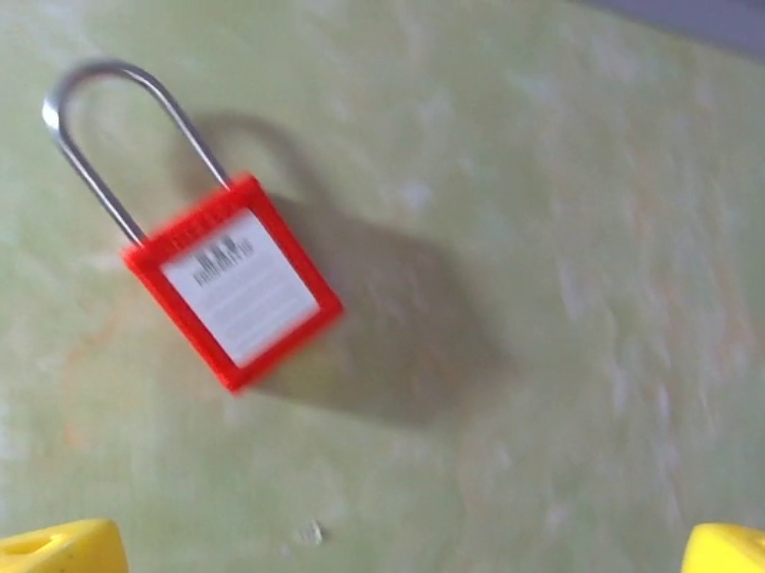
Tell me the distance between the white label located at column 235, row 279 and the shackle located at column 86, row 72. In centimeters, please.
6 cm.
